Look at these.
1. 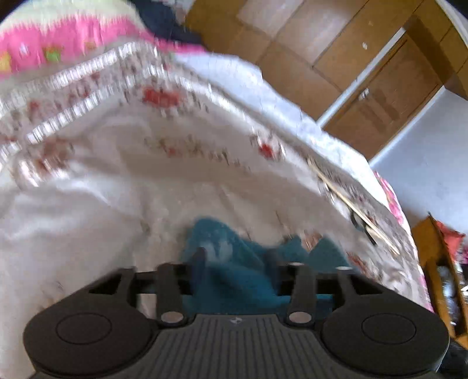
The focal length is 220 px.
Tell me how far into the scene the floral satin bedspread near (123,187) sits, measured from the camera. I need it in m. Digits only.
0.223
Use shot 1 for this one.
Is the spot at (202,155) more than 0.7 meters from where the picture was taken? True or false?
false
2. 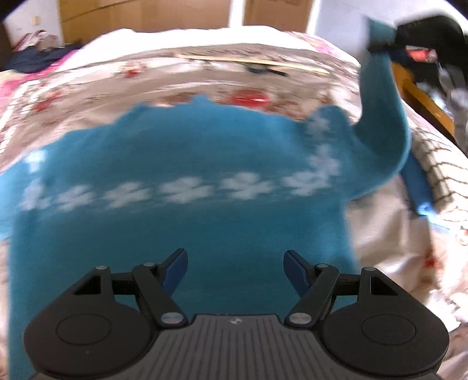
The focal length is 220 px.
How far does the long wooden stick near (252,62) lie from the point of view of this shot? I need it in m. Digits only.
0.524
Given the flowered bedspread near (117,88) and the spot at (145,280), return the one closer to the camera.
spot at (145,280)
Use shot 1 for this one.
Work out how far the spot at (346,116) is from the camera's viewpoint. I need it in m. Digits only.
2.198
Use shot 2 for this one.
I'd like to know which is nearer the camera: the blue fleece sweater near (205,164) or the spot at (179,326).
spot at (179,326)
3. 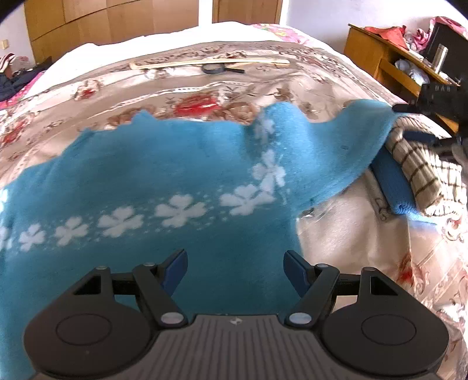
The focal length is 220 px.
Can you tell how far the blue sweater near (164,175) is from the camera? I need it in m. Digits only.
0.253
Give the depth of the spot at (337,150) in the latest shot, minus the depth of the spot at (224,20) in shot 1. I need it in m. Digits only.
-1.133
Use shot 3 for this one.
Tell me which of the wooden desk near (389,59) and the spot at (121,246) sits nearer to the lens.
spot at (121,246)
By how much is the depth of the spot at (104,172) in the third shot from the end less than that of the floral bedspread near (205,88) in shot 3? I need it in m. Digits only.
0.190
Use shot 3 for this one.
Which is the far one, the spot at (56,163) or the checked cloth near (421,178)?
spot at (56,163)
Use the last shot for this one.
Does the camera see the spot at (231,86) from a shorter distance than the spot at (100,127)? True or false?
false
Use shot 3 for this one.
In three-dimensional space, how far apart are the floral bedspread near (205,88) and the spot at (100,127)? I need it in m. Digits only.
0.228
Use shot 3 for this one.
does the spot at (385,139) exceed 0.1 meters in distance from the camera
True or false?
true
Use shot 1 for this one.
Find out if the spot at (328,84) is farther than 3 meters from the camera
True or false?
false
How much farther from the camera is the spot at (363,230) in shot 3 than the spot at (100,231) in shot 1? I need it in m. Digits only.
0.057
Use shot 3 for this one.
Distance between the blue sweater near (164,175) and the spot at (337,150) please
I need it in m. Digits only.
0.239
